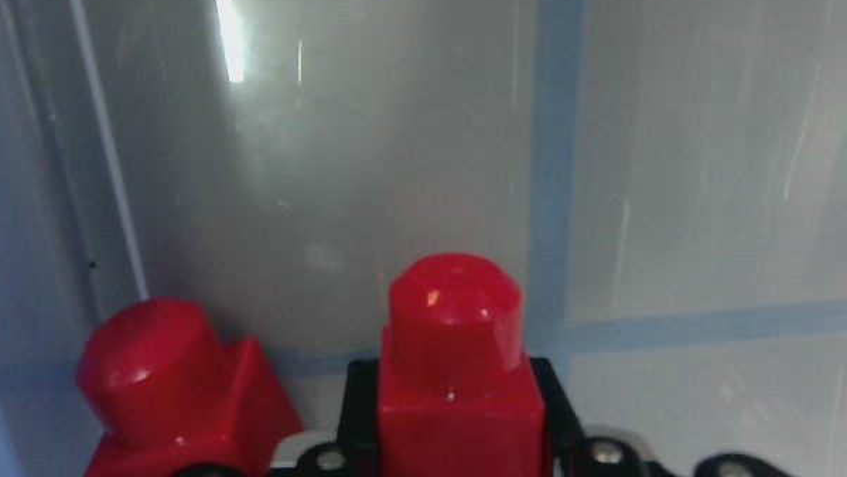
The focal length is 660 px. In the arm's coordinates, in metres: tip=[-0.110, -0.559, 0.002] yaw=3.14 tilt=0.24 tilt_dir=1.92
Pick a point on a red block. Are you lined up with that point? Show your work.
Red block: at (461, 408)
Going straight down, the gripper lands at: (443, 371)
Error right in the picture ≈ -0.003 m
Error up in the picture ≈ 0.026 m (as if seen from straight overhead; perspective puts the point's pixel below the landing spot)
Picture right, in the arm's axes = (cos(yaw), sin(yaw)) = (cos(3.14), sin(3.14)) = (-1.000, 0.002)
Picture up, in the arm's axes = (-sin(yaw), cos(yaw)) = (-0.002, -1.000)
Move = error right × picture right + error up × picture up = -0.003 × (-1.000, 0.002) + 0.026 × (-0.002, -1.000) = (0.003, -0.026) m
New position = tip + move = (-0.110, -0.559) + (0.003, -0.026) = (-0.107, -0.585) m
Distance to move = √(0.003² + (-0.026)²) = 0.026 m
Lined up (within 0.02 m)? 0.026 ≥ 0.02, so no
